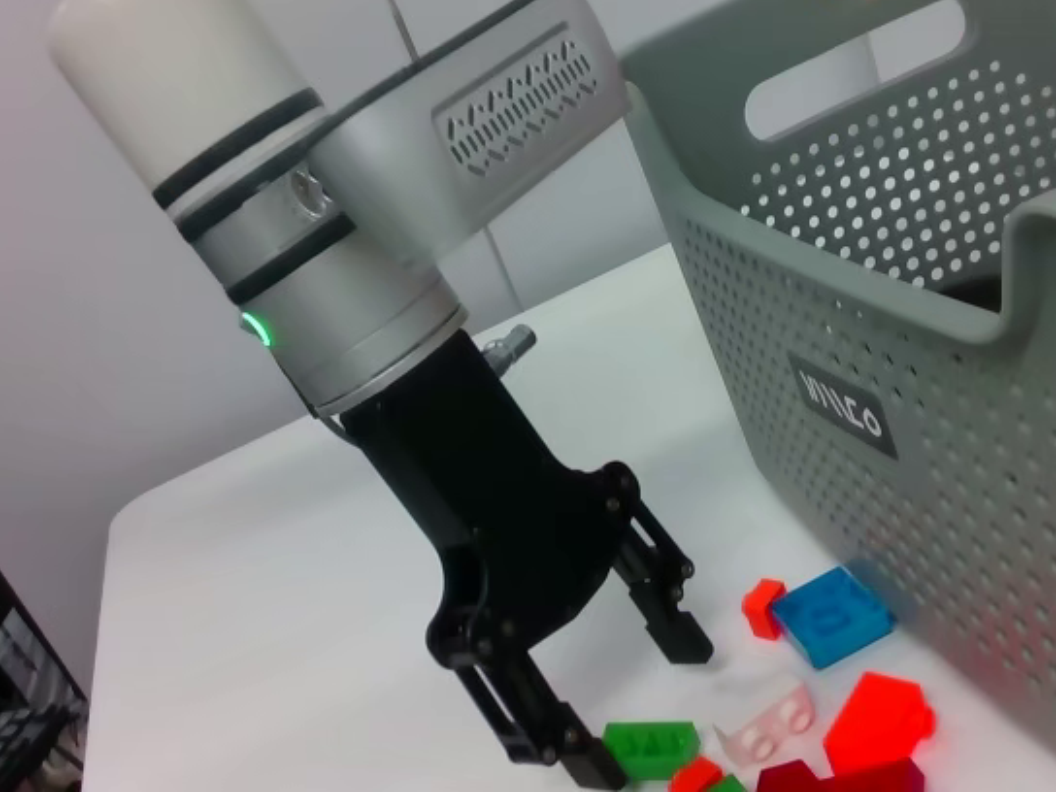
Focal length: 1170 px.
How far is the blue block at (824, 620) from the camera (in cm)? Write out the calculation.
True size ≈ 3.4 cm
Edge pixels: (792, 639), (872, 594)
Apparent size = √((872 - 792)² + (639 - 594)²) = 92 px
Depth = focal length × true size / apparent size = 1170 × 3.4 / 92 = 43.2 cm
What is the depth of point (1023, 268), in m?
0.23
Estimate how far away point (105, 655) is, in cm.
61.4
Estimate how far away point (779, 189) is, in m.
0.53
